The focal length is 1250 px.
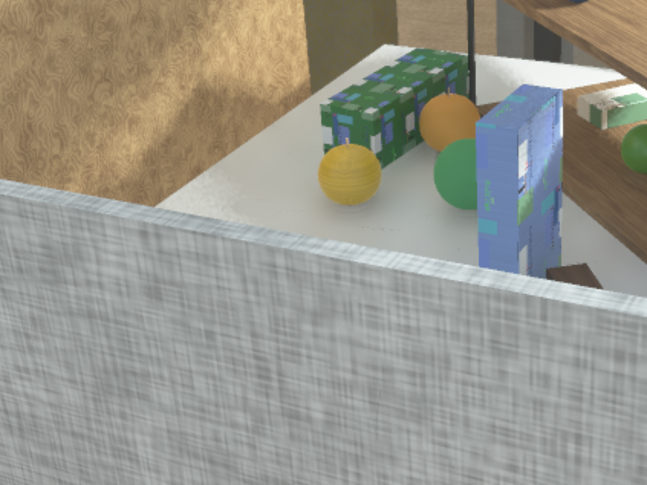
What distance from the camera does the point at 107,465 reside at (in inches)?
38.43

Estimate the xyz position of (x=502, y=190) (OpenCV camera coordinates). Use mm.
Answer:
(146, -43, 1020)

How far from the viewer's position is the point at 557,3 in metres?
1.27

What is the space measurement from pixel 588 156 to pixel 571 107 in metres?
0.14

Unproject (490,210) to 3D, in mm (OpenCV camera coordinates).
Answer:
(138, -27, 1035)

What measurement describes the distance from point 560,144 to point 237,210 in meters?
0.38

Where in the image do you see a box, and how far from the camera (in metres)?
[520,182], 1.013 metres

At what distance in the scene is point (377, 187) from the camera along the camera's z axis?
1277 mm

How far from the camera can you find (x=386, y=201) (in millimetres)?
1295

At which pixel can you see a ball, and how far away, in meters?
(646, 149), 1.246 meters

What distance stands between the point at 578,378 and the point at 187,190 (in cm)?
71.1

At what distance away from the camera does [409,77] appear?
1415 mm

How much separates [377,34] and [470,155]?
1646 mm

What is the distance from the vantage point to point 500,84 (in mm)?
1568

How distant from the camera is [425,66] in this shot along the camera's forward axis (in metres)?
1.44

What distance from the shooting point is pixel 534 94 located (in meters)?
1.05
